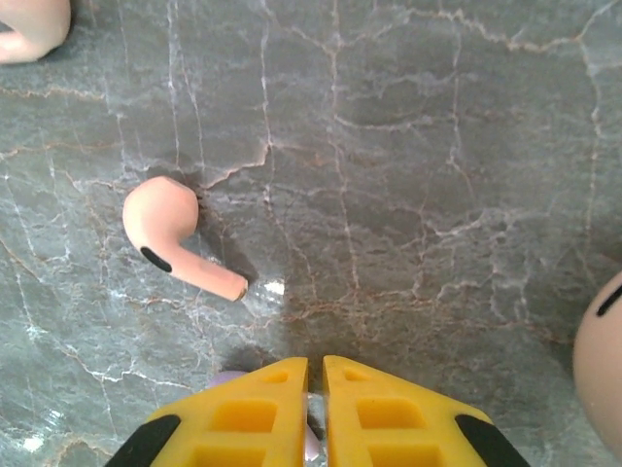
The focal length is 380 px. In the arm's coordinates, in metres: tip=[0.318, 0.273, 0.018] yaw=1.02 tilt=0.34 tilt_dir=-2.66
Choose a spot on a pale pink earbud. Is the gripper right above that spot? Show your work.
Pale pink earbud: at (160, 209)
Going straight down, the gripper lands at: (316, 372)
Gap right in the picture ≈ -0.031 m
Gap up in the picture ≈ 0.042 m
Picture right, in the arm's axes = (cos(yaw), sin(yaw)) = (cos(1.02), sin(1.02)) = (0.523, 0.852)
Picture up, in the arm's axes = (-sin(yaw), cos(yaw)) = (-0.852, 0.523)
Move = gap right × picture right + gap up × picture up = -0.031 × (0.523, 0.852) + 0.042 × (-0.852, 0.523) = (-0.052, -0.004) m
Target = tip + move = (0.318, 0.273) + (-0.052, -0.004) = (0.266, 0.269) m
Distance to move = √((-0.052)² + (-0.004)²) = 0.052 m
Lined up (within 0.02 m)? 0.052 ≥ 0.02, so no
